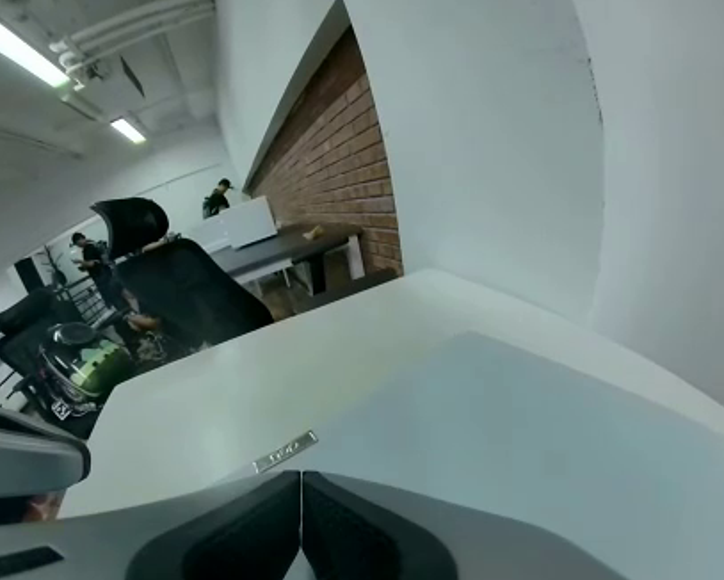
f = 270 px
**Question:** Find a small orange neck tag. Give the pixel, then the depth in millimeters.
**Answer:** not found

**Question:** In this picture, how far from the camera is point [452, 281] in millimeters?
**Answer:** 443 mm

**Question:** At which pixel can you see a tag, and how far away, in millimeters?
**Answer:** [283, 452], 184 mm

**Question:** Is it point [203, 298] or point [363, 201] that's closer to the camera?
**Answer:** point [203, 298]

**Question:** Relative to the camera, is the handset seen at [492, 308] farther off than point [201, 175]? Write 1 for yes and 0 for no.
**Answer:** no handset in view

